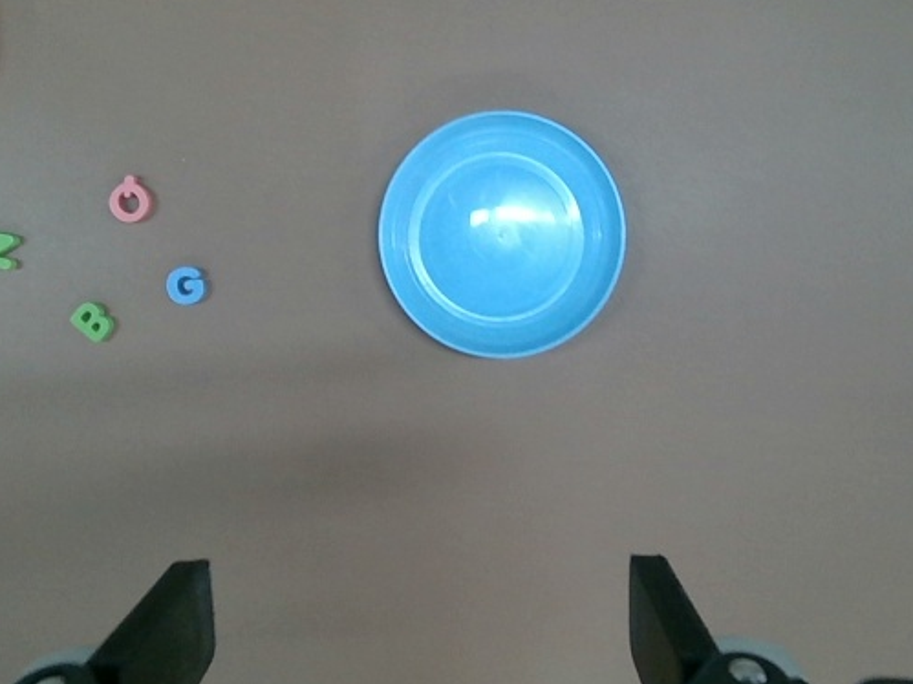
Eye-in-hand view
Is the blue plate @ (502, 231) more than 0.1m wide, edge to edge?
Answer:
Yes.
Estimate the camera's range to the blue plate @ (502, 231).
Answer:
Somewhere near 0.59m.
